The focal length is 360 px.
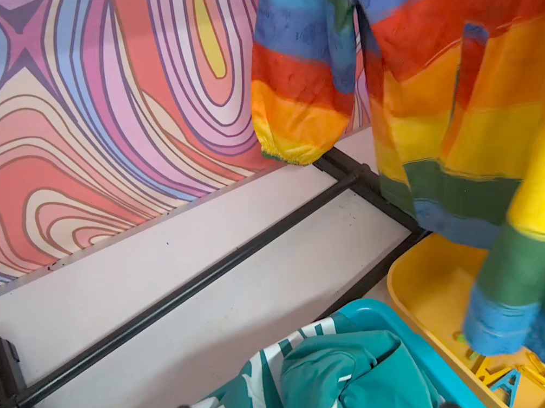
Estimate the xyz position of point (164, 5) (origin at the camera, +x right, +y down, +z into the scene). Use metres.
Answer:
(-0.141, -0.250, 0.525)

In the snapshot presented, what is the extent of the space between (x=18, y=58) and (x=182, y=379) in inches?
16.01

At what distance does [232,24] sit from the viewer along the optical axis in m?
0.582

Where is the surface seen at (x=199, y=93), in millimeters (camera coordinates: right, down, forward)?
(-111, -165, 609)

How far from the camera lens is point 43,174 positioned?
0.550 metres

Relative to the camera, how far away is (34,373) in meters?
0.472

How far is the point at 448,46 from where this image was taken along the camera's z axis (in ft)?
0.904

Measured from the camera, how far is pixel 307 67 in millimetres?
468

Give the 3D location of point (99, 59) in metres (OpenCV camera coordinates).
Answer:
(-0.223, -0.178, 0.520)

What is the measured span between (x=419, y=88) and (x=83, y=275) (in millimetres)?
523

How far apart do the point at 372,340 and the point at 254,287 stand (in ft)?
0.875

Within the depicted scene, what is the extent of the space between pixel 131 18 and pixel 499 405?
1.986 ft

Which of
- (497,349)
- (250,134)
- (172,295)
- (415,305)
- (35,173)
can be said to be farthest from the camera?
(250,134)

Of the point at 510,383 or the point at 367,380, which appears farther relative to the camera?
the point at 510,383

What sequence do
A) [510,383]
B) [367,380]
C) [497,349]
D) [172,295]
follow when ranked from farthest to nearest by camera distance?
1. [172,295]
2. [510,383]
3. [367,380]
4. [497,349]

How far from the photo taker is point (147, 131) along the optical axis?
0.598 meters

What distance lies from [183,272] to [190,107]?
24.6 centimetres

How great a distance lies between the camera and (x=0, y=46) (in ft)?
1.524

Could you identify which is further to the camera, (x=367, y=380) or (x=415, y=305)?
(x=415, y=305)

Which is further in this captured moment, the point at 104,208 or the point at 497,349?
the point at 104,208

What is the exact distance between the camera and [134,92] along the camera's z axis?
560 millimetres

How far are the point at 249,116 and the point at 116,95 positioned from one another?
0.710 ft

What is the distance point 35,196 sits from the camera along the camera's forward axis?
0.559 metres
